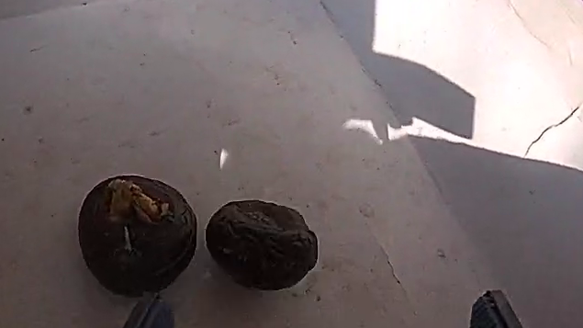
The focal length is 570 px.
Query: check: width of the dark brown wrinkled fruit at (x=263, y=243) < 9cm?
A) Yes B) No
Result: A) Yes
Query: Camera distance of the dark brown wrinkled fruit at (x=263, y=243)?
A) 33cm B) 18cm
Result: B) 18cm
